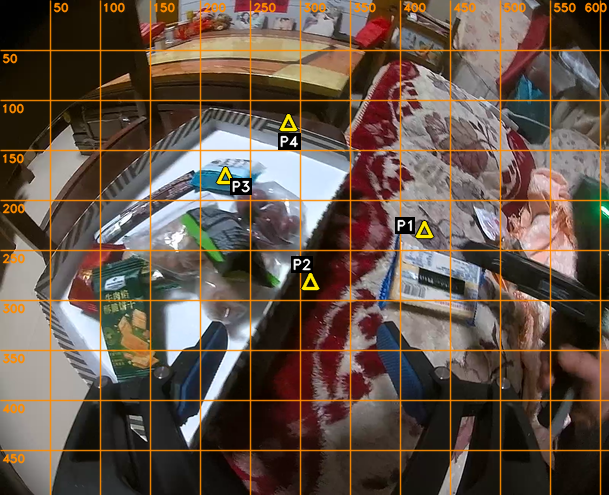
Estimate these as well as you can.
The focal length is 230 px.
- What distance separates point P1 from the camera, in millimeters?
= 260
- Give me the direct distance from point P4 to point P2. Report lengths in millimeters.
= 257
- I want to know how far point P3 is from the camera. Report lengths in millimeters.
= 207
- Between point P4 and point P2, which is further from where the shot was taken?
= point P4
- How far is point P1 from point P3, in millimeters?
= 236
